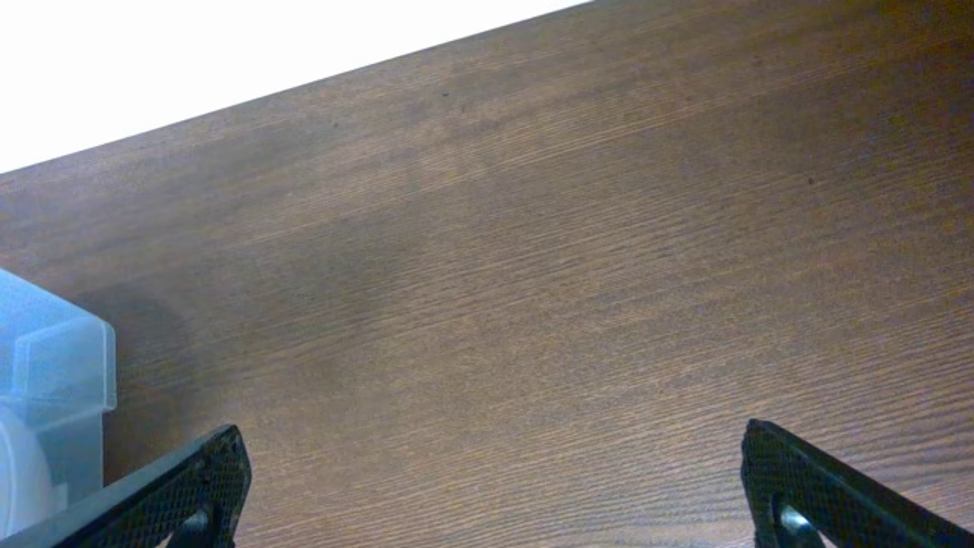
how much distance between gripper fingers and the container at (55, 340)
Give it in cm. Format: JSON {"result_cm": 41}
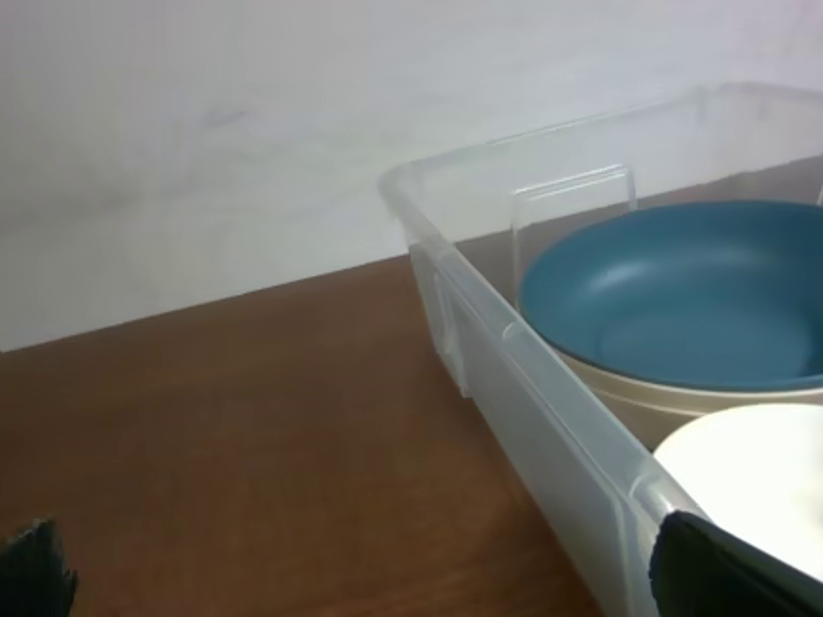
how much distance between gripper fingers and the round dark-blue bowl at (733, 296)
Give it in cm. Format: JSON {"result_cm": 38}
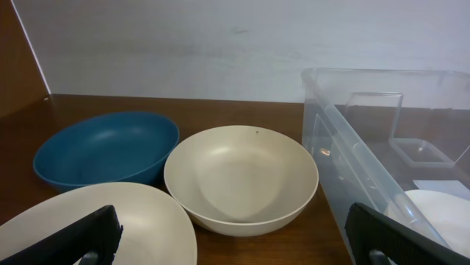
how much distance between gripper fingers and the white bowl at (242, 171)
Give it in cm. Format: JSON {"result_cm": 29}
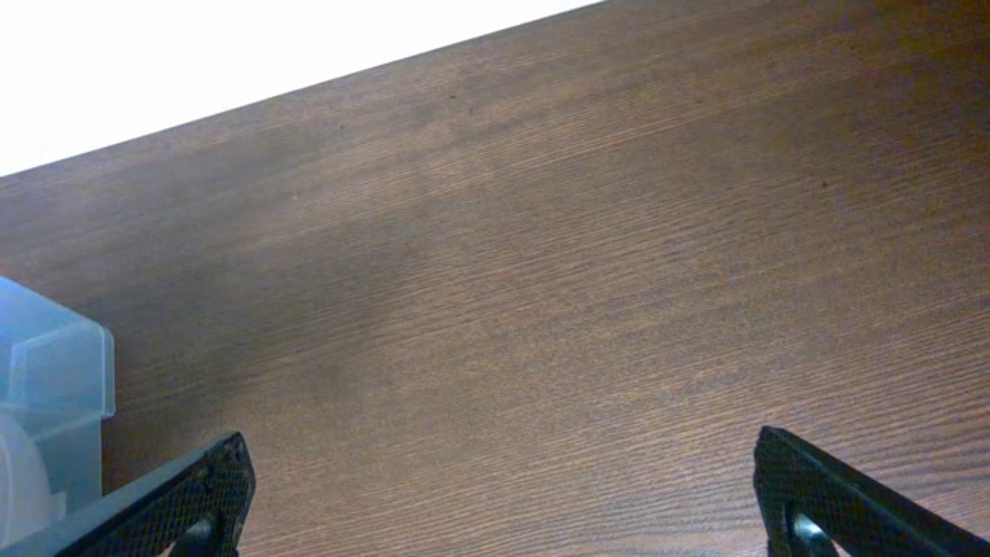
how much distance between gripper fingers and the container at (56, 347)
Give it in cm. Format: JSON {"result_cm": 41}
